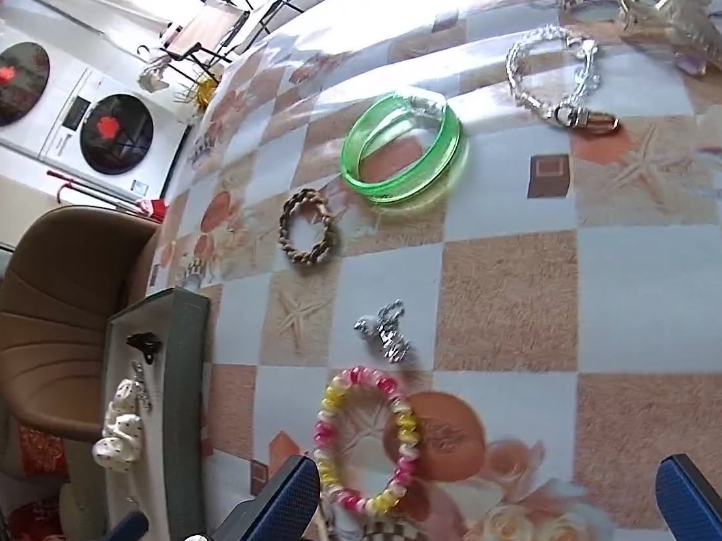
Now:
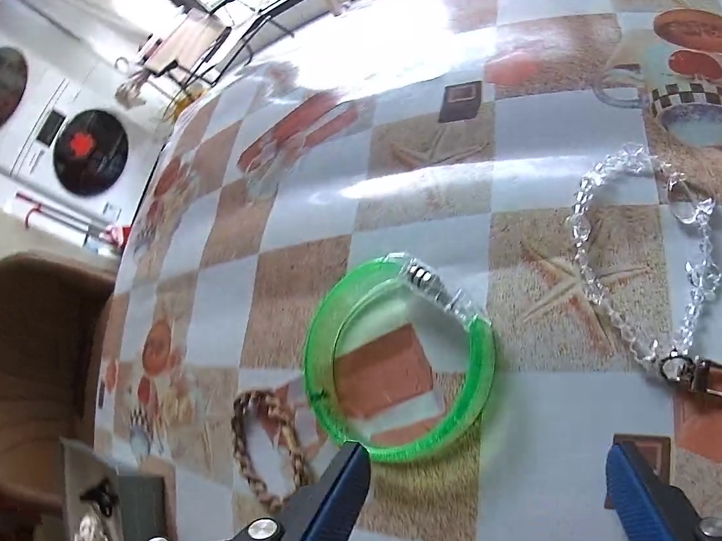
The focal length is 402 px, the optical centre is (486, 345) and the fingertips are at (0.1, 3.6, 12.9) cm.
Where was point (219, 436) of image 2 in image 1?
[267, 240]
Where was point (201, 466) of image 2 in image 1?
[247, 269]
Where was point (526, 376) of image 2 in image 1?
[478, 137]
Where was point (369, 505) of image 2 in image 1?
[374, 236]
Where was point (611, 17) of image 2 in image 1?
out of view
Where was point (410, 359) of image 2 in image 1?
[410, 147]
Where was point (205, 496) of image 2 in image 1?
[247, 289]
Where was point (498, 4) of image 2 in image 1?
out of view
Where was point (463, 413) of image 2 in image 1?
[436, 156]
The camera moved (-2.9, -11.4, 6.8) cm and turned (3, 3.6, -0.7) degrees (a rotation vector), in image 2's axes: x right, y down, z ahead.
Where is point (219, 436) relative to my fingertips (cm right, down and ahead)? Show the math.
Same point in image 1: (267, 240)
Lens distortion: too large to triangulate
Estimated depth ≈ 17.7 cm
Right of the camera ≈ -14.3 cm
Down from the camera ≈ 4.9 cm
From the fingertips = (right, down, depth) − fingertips = (-14.3, 4.9, 17.7) − (0.1, 3.6, 12.9) = (-14.4, 1.3, 4.8) cm
Would the fingertips close on that exact spot? no
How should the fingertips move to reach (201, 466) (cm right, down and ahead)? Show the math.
Same point in image 1: (247, 269)
Lens distortion: too large to triangulate
Estimated depth ≈ 17.9 cm
Right of the camera ≈ -16.3 cm
Down from the camera ≈ 6.9 cm
From the fingertips = (right, down, depth) − fingertips = (-16.3, 6.9, 17.9) − (0.1, 3.6, 12.9) = (-16.4, 3.3, 5.0) cm
Would the fingertips close on that exact spot? no
